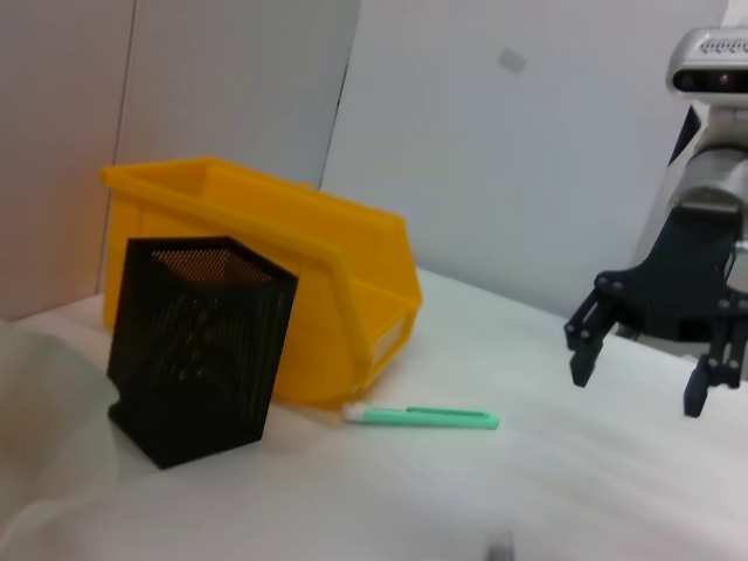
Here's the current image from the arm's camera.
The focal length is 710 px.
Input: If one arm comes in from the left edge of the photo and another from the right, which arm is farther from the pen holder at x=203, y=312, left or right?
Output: right
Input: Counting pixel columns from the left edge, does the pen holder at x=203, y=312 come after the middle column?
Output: no
